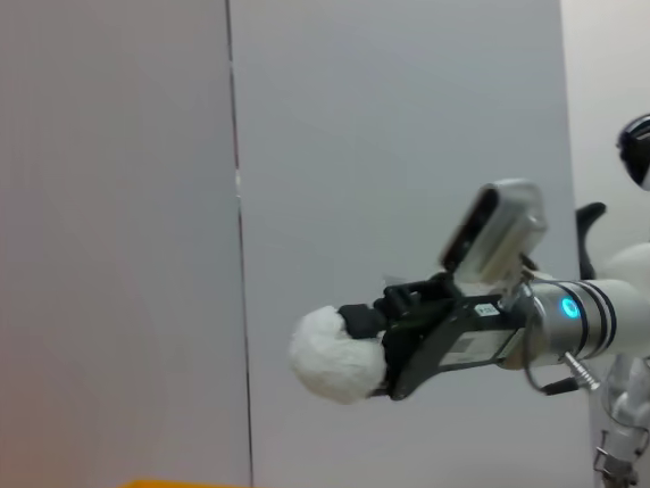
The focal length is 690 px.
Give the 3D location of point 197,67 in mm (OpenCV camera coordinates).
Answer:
(-146, -202, 797)

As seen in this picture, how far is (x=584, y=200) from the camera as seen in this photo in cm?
234.3

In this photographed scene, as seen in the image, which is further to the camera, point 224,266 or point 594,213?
point 594,213

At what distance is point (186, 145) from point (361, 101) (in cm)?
21.3

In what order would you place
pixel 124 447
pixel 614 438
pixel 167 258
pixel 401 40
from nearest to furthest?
pixel 124 447 < pixel 167 258 < pixel 401 40 < pixel 614 438

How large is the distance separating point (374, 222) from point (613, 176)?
1.761 metres

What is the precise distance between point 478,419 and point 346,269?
227mm

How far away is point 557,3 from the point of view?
2.509 ft

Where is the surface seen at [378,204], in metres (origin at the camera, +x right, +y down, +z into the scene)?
(0.064, -0.047, 0.816)

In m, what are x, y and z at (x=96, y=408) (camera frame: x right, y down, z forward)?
(-0.195, 0.140, 0.594)

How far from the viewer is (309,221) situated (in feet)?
2.749

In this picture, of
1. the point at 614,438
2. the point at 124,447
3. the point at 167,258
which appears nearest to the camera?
the point at 124,447

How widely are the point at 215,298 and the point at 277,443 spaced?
0.197 metres

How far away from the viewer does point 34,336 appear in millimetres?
534

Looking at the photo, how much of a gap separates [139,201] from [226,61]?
0.272 metres

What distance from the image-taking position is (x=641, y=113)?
2304mm

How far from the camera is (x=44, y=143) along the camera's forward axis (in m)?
0.561

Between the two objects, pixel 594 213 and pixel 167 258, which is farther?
pixel 594 213

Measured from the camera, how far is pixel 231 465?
2.658ft

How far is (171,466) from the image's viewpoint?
69.1 cm

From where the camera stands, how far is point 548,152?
0.766 meters

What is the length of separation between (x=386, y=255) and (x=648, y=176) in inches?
53.45

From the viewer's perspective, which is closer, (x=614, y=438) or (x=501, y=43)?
(x=501, y=43)
